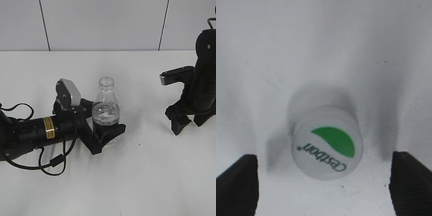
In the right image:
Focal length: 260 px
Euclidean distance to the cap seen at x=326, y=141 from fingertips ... 2.1 centimeters
